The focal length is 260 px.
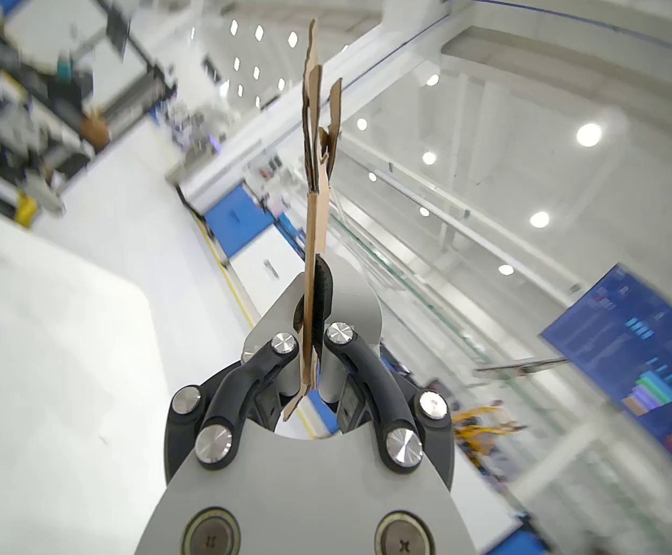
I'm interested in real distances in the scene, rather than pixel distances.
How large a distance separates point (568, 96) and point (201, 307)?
4120 millimetres

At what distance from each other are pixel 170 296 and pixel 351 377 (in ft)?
7.800

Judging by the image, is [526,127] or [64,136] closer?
[64,136]

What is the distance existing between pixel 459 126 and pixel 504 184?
40.07 inches

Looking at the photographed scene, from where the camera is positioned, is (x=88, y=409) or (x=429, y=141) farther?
(x=429, y=141)

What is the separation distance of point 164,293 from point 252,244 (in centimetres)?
169.8

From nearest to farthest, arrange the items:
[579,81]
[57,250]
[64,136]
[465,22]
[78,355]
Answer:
[64,136], [78,355], [57,250], [579,81], [465,22]

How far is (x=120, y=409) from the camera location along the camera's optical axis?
0.362 m

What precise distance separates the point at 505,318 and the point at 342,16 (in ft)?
16.591

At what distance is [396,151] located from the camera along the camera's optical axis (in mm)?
4327

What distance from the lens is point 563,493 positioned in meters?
2.633

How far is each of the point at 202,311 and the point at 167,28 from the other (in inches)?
189.66

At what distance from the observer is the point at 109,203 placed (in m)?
2.075

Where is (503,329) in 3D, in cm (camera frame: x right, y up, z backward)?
(243.6, -77.2, -380.4)

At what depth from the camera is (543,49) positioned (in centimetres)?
250.5

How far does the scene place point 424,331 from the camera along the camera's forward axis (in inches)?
158.45

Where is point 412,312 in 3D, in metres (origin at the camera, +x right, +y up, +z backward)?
(1.183, -0.567, -4.165)

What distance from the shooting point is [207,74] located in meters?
3.962

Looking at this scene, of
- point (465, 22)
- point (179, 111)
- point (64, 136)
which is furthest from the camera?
point (179, 111)

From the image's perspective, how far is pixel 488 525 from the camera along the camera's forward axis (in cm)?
209.7

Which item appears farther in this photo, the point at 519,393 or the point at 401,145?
the point at 401,145

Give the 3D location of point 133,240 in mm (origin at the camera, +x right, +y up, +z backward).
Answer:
(-1763, 314, -2063)

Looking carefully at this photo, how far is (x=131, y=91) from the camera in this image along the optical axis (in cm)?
96.7
